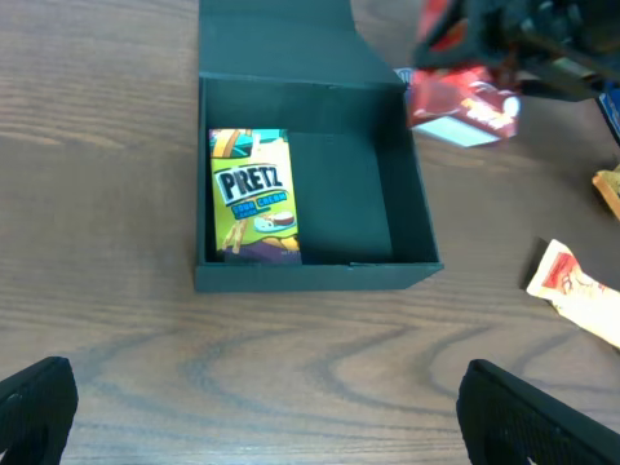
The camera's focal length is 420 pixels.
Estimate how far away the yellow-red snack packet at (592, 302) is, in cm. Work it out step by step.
Real size ≈ 4.7 cm
Edges: (577, 325), (604, 285)
Size in the image = sqrt((604 - 577)^2 + (325 - 285)^2) = 48 px
Distance from the camera = focal length * real size / size in the image = 420 * 4.7 / 48 = 41.1 cm
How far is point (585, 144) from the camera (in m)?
0.525
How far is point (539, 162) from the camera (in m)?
0.503
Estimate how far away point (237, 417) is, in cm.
34.9
